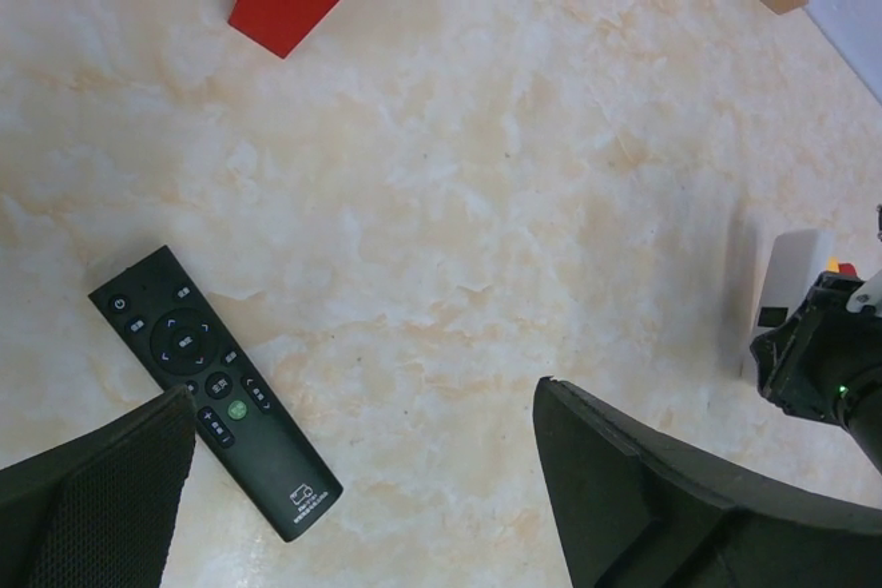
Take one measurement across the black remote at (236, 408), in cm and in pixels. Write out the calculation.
Real size: about 14.9 cm
Edge pixels: (126, 270), (321, 515)
Apparent size = sqrt((321 - 126)^2 + (515 - 270)^2) = 313 px
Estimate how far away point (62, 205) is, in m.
0.244
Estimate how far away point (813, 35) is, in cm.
56.5
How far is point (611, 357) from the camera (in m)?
0.418
